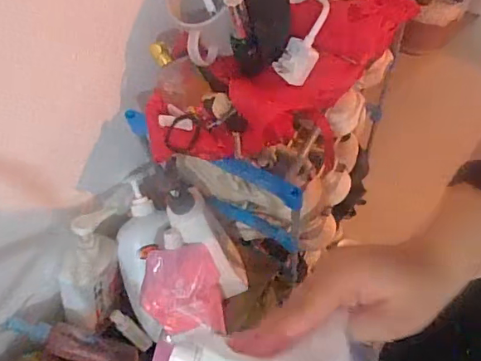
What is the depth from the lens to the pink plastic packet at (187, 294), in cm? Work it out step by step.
Opposite edges: (182, 245), (182, 332)
True size across the line of sight ≈ 12.8 cm
Size in the image = 332 − 245 = 87 px
Focal length ≈ 490 px
Distance from the camera = focal length × true size ÷ size in the image = 490 × 12.8 ÷ 87 = 72.1 cm
